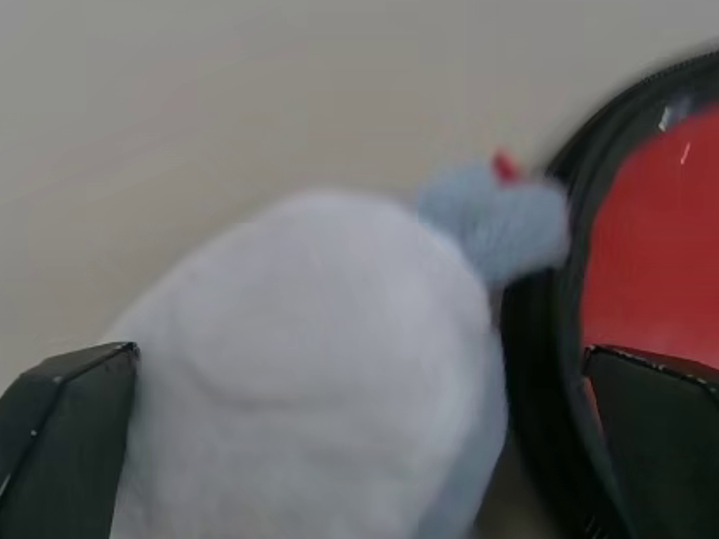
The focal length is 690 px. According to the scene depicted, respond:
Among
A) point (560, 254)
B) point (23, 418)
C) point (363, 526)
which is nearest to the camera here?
point (23, 418)

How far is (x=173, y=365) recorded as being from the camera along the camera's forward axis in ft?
0.328

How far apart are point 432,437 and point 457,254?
2.7cm

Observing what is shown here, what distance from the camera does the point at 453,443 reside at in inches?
3.81

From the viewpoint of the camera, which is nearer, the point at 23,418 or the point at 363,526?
the point at 23,418

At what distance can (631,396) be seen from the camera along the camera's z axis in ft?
0.303

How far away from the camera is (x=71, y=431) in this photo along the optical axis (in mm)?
73

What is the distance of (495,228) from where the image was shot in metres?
0.126

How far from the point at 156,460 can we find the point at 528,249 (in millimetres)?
74

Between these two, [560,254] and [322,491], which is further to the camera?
[560,254]

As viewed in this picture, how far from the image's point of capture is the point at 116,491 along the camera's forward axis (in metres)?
0.088

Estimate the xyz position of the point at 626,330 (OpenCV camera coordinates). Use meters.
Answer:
(0.057, 0.013, 0.149)

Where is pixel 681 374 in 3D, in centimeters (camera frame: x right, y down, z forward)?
(3.8, 1.3, 8.3)

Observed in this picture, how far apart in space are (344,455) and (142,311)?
4.1cm

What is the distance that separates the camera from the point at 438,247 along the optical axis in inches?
4.03

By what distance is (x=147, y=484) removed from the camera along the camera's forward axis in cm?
9.4

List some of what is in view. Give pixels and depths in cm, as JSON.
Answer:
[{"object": "small grey-white pouch", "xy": [318, 427], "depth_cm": 9.0}]
